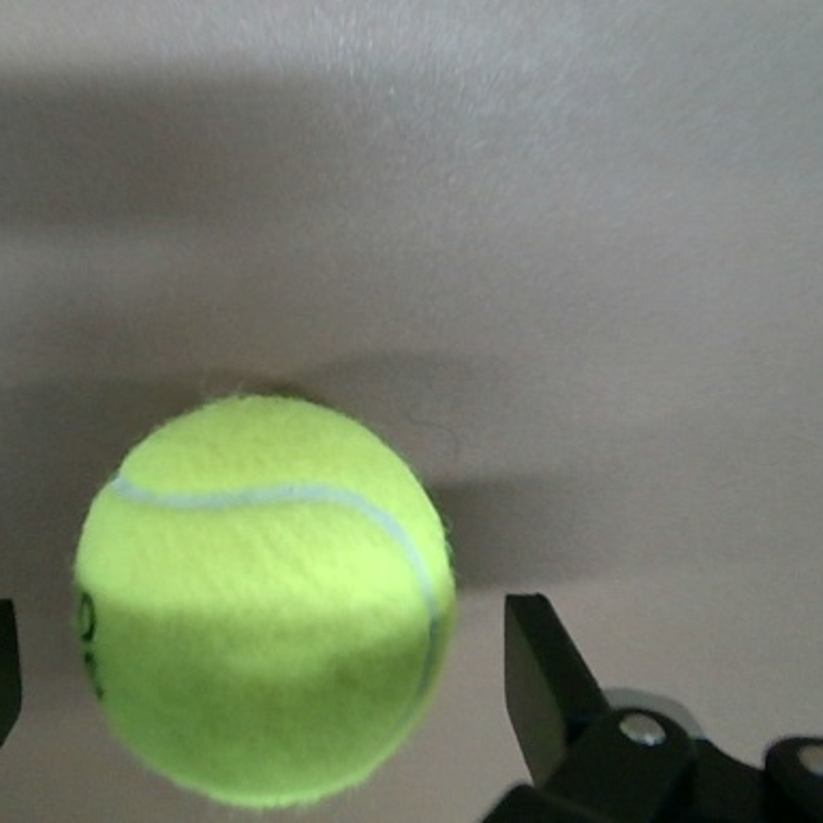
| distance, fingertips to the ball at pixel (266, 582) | 0.05 meters |
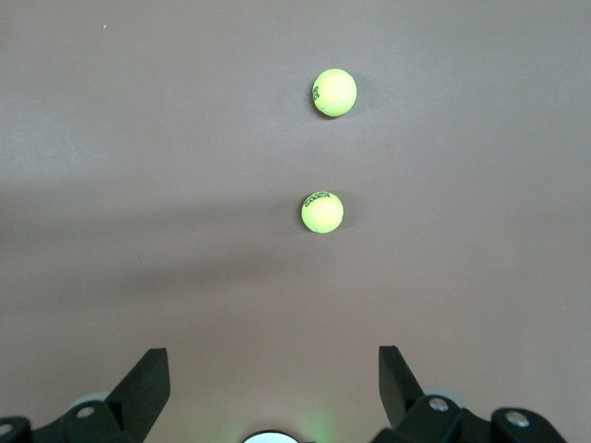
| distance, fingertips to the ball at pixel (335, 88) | 0.45 meters |
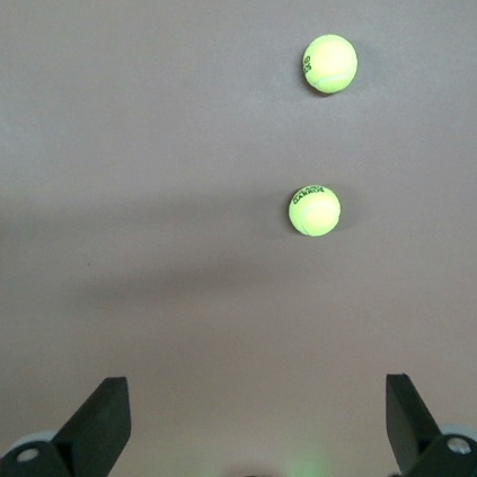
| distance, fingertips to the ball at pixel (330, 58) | 0.45 meters |
